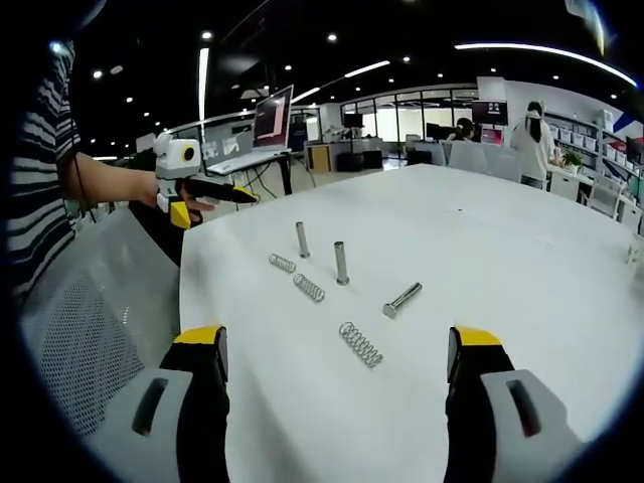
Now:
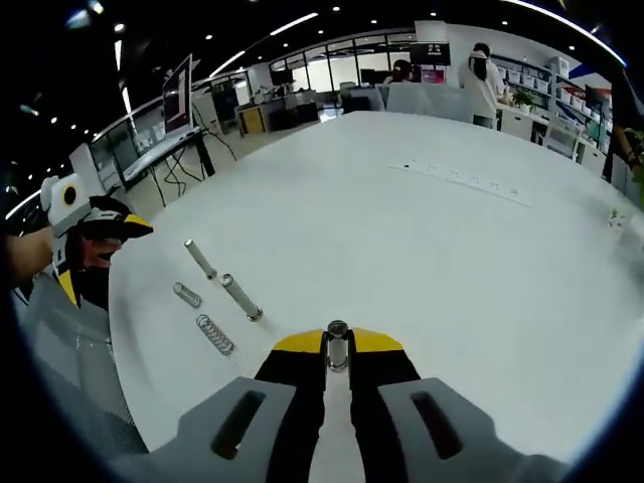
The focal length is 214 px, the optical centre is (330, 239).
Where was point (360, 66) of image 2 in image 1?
[426, 120]
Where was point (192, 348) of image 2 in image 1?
[283, 297]
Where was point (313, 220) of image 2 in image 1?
[388, 235]
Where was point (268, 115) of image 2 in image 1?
[335, 155]
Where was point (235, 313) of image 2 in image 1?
[325, 278]
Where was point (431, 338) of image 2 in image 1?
[468, 307]
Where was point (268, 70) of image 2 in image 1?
[339, 111]
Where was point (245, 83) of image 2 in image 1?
[315, 119]
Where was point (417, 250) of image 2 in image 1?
[461, 260]
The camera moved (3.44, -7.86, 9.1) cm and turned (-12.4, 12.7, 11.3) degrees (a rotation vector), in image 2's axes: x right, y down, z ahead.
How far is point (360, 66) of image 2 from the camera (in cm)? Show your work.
Match in image 1: (426, 120)
Lens distortion: too large to triangulate
Depth by eye ~ 374.4 cm
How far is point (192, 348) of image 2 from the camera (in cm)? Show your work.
Match in image 1: (283, 297)
Lens distortion: too large to triangulate
Depth by eye ~ 16.5 cm
